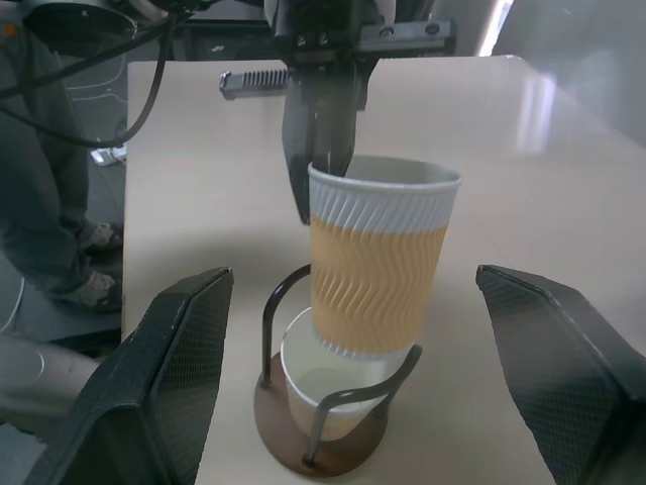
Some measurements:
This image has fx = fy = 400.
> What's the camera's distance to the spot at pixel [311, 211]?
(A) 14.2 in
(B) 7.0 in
B
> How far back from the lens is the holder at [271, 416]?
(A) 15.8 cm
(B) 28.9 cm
B
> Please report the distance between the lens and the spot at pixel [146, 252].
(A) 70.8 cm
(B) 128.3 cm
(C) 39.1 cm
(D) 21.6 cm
C
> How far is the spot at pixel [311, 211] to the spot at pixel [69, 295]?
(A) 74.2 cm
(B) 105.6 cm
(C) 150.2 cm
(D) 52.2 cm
B
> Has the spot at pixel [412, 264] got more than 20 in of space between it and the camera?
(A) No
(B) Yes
A
